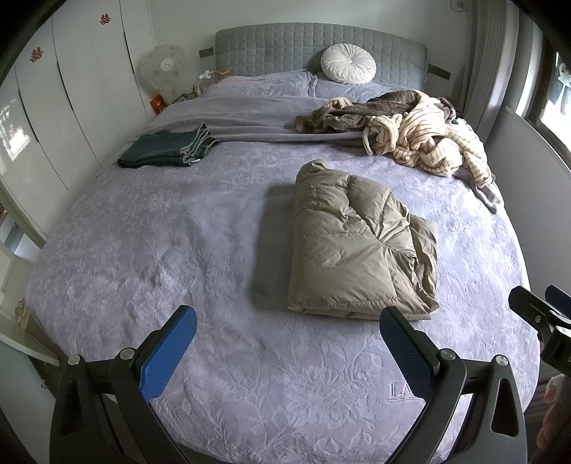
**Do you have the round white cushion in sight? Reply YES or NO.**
YES.

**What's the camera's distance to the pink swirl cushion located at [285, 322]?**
No pink swirl cushion in view, so I can't say.

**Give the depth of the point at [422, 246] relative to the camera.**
14.0 in.

